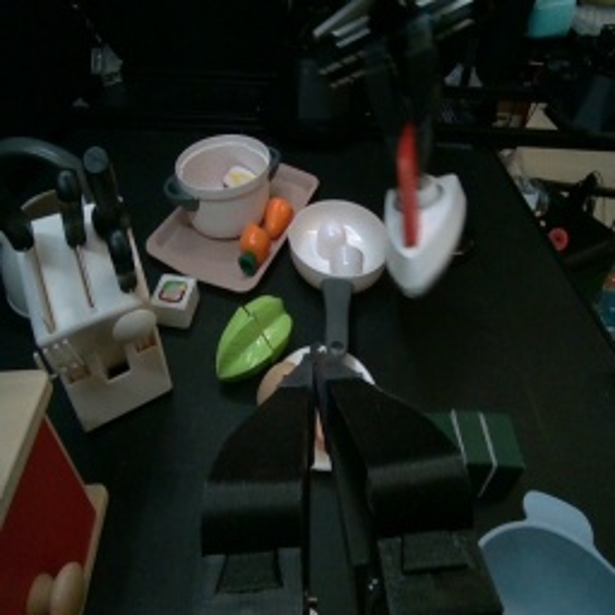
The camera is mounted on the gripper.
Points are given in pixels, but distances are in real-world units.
the point at 147,70 distance from the point at 387,75 = 30.6 inches
spatial distance the point at 505,560 to the point at 34,279 = 14.6 inches
distance from camera to the point at 34,279 = 10.9 inches
less depth (the point at 505,560 vs the point at 195,512) = the point at 505,560
z offset the point at 147,70 from the point at 227,546 = 31.6 inches
distance between the point at 227,546 and the point at 195,512 = 11.2 inches
